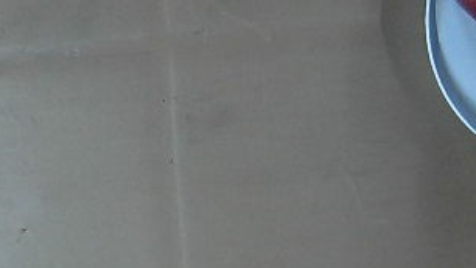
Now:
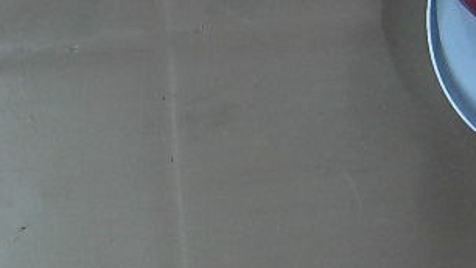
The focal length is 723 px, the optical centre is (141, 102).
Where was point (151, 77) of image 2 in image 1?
[151, 79]
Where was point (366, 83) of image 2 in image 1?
[365, 85]
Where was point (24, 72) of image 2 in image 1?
[24, 74]
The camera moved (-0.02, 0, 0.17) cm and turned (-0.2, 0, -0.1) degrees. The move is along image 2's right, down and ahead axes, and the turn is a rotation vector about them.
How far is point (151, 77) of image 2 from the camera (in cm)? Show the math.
In image 1: (151, 79)
Lens distortion: small
Corrected for the turn = (151, 79) rotated by (0.2, 0, 0.1) degrees = (151, 76)
Disparity in y = 76 - 77 = -1 px, too small to triangulate
Estimated depth ≈ 42.9 cm
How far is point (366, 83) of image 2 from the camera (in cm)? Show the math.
In image 1: (365, 85)
Lens distortion: small
Corrected for the turn = (365, 85) rotated by (0.2, 0, 0.1) degrees = (365, 83)
Disparity in x = 365 - 366 = -1 px, too small to triangulate
Estimated depth ≈ 43.1 cm
